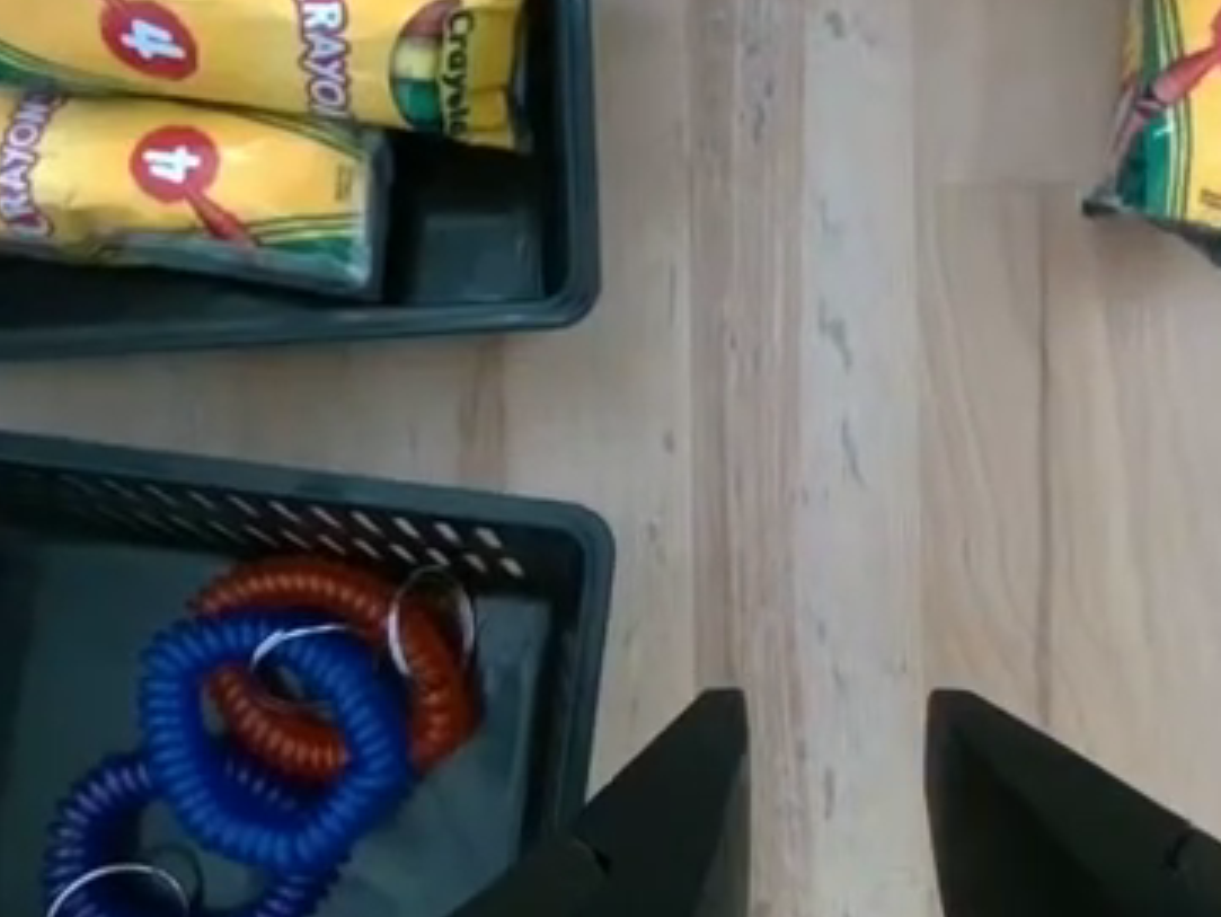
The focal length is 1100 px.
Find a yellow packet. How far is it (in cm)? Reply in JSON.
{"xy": [72, 181], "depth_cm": 19.5}
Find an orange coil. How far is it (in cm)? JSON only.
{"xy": [285, 732], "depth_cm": 20.9}
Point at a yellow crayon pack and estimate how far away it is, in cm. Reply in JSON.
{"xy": [103, 5], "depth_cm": 17.8}
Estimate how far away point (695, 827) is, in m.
0.075
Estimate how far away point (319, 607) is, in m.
0.207
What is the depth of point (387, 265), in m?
0.223
